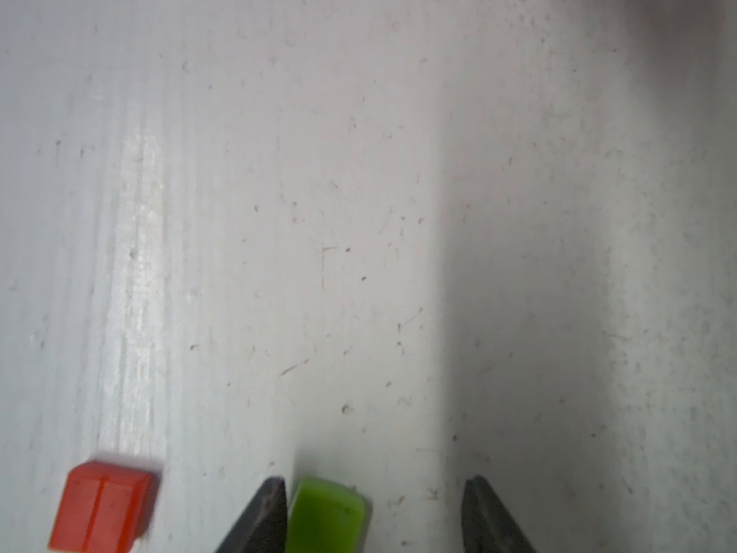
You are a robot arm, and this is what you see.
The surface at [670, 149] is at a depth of 0.133m.
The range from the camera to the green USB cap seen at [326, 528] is 0.102m.
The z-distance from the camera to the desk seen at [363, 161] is 0.118m.
